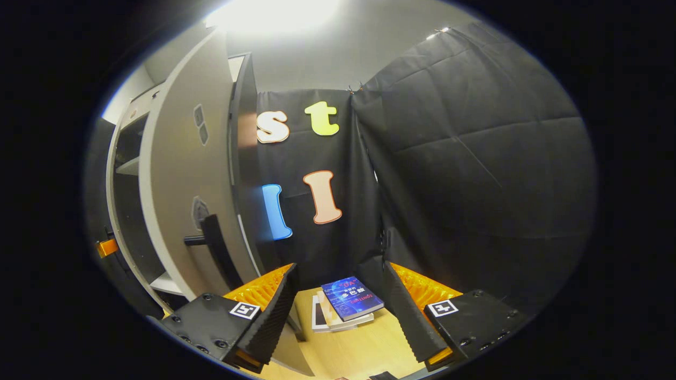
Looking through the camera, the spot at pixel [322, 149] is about 931 millimeters away.
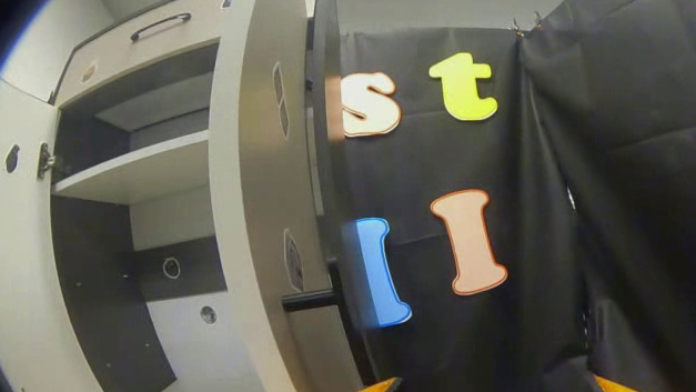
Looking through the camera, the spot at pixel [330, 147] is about 381 millimeters away.
